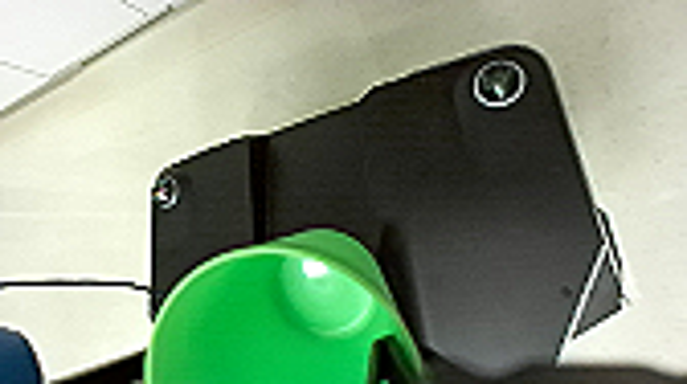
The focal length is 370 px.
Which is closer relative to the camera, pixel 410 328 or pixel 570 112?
pixel 410 328

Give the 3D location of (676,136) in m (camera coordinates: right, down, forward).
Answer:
(0.518, -0.086, 0.570)

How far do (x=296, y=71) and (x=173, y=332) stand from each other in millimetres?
809

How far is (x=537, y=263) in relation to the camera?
375 millimetres

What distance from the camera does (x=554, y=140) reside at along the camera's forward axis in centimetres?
38.9

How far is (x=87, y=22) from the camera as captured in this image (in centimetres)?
96.4

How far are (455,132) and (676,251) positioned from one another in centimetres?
42.7

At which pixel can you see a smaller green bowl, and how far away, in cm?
(276, 328), 18.1 cm

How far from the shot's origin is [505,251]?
390 mm

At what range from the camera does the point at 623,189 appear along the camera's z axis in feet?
1.944

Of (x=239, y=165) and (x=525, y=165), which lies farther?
(x=239, y=165)

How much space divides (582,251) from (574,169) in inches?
3.26

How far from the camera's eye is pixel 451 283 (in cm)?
40.4

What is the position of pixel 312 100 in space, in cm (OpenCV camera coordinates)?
(-6.8, -21.3, 85.5)

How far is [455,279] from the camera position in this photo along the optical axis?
0.403 meters

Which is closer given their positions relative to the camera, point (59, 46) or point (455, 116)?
point (455, 116)

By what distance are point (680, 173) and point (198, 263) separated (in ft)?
2.484

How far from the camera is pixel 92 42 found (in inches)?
41.23
